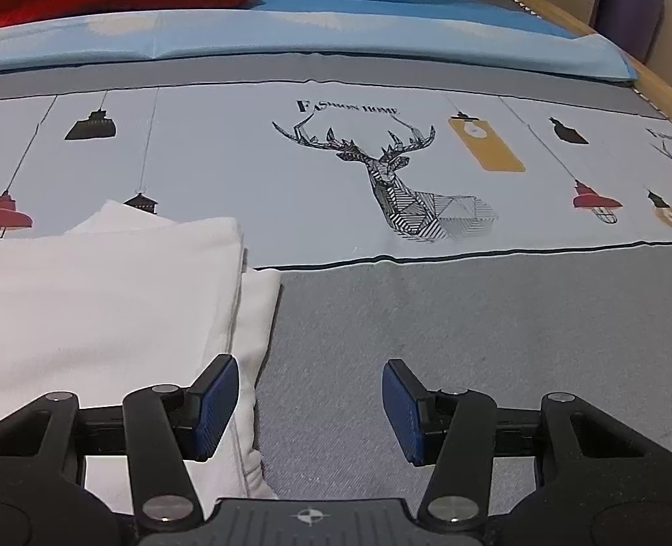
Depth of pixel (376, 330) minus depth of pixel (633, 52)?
Roughly -786 mm
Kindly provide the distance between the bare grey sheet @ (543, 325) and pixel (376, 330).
Roughly 136 mm
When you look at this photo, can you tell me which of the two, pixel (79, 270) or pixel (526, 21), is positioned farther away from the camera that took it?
Pixel (526, 21)
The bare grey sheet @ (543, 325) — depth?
Roughly 353 mm
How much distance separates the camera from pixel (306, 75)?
Roughly 606 mm
